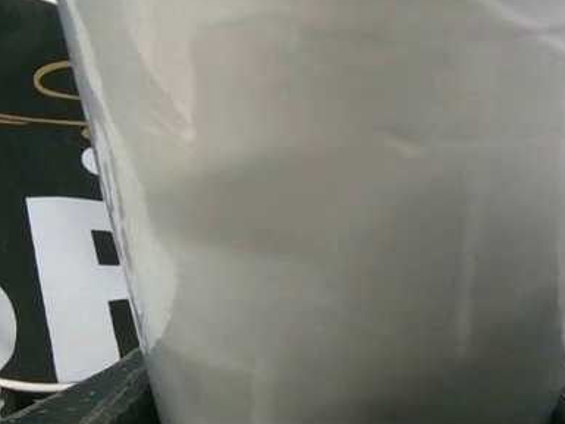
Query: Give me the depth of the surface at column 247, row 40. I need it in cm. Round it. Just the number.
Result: 5
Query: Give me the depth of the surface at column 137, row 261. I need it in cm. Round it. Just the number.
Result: 7
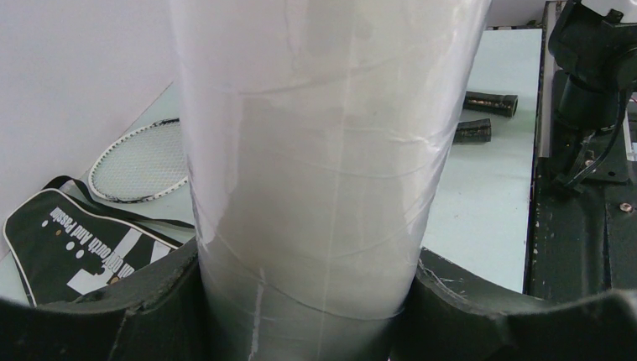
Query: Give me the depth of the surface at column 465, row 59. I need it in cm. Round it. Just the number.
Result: 6
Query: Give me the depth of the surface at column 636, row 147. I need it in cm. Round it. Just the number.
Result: 41
